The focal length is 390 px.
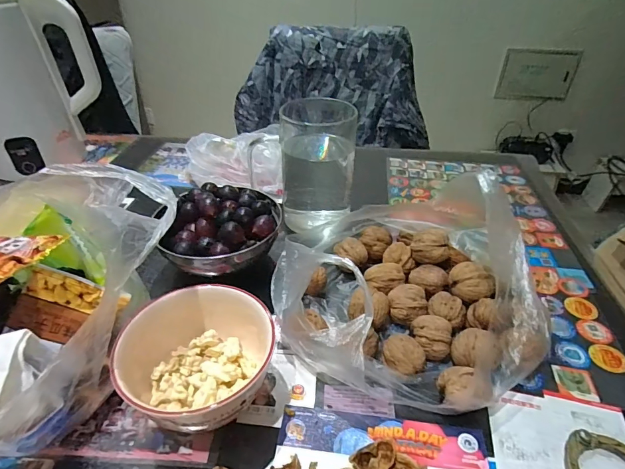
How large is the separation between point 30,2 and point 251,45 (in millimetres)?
1502

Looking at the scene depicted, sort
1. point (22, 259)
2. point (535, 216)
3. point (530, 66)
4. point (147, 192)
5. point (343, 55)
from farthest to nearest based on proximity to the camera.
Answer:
point (530, 66), point (343, 55), point (535, 216), point (147, 192), point (22, 259)

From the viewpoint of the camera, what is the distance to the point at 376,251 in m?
0.442

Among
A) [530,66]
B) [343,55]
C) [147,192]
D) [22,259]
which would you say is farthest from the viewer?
[530,66]

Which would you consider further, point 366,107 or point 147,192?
point 366,107

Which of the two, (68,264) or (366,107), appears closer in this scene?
(68,264)

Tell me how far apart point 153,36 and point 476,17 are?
5.265 ft

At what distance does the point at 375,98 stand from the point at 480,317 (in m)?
0.927

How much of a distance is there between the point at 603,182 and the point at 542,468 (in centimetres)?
225.3

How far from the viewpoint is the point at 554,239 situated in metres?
0.497

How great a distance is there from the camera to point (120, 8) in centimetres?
159.0

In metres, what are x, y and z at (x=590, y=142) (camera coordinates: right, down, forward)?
(1.470, -0.487, 2.043)

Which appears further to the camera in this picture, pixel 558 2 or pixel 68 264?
pixel 558 2

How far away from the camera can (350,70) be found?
1.116m

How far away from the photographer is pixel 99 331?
0.259 meters

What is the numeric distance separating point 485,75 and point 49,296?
7.819ft

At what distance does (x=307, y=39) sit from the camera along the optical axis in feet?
3.519

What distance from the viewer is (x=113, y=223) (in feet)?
0.862

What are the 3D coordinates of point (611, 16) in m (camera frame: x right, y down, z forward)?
(1.393, -1.016, 1.798)

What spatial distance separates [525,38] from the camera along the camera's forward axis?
78.83 inches

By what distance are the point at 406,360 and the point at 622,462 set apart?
6.53 inches

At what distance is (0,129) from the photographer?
0.550 m

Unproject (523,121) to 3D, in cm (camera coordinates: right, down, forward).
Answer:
(105.3, -56.3, 193.0)
